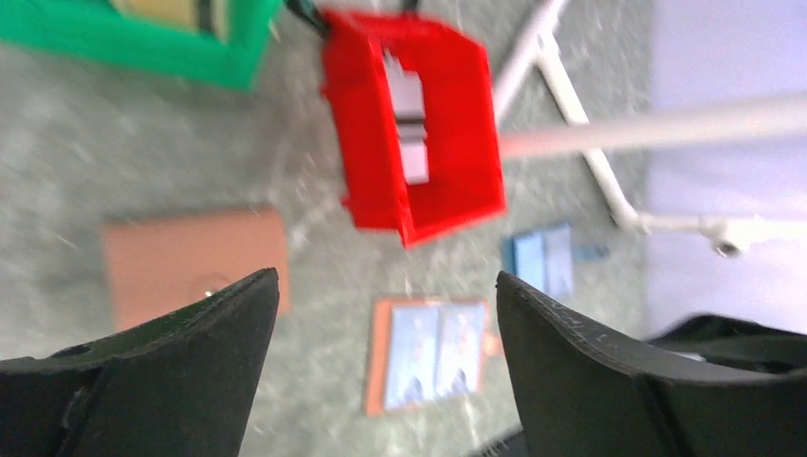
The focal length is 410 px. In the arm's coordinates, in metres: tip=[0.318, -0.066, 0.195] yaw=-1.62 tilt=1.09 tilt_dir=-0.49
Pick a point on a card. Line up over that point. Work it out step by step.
Card: pixel (416, 321)
Spot straight below the gripper: (233, 262)
Offset right in the picture ~ 0.177 m
Offset up in the picture ~ -0.060 m
Picture right, in the arm's axes = (cos(yaw), sin(yaw)) = (cos(-1.62), sin(-1.62)) = (-0.049, -0.999)
Picture up, in the arm's axes = (-sin(yaw), cos(yaw)) = (0.999, -0.049)
Move = offset right * picture right + offset up * picture up = 0.177 * (-0.049, -0.999) + (-0.060) * (0.999, -0.049) = (-0.069, -0.174) m
Goal = tip + move = (0.318, -0.066) + (-0.069, -0.174) = (0.249, -0.240) m
Length of the move = sqrt((-0.069)**2 + (-0.174)**2) = 0.187 m
Lined up before the move (within 0.02 m)? 0.187 >= 0.02, so no
